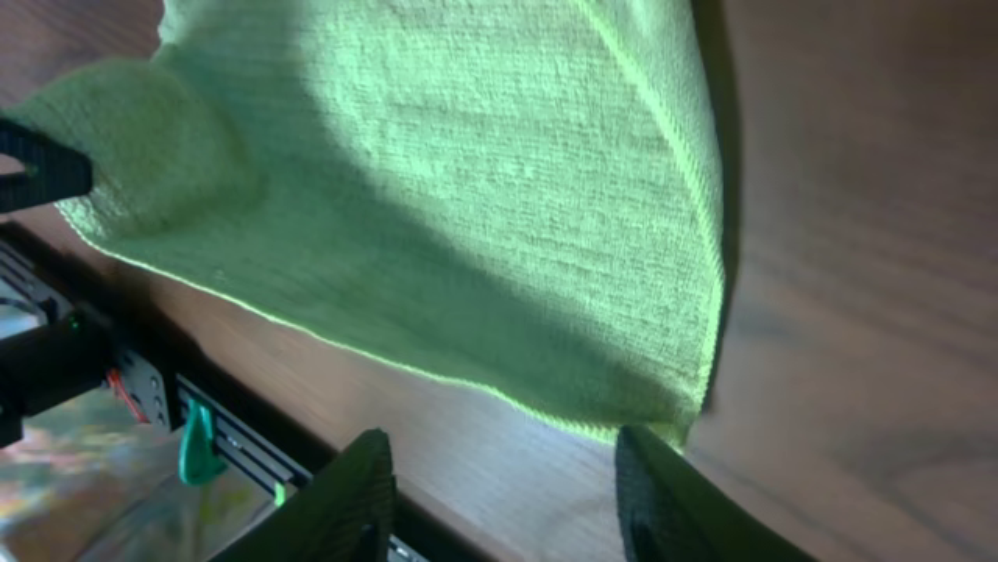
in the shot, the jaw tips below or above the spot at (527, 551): above
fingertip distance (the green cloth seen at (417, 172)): 14.5 centimetres
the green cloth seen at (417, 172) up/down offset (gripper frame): up 2.4 centimetres
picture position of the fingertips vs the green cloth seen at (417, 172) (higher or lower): lower
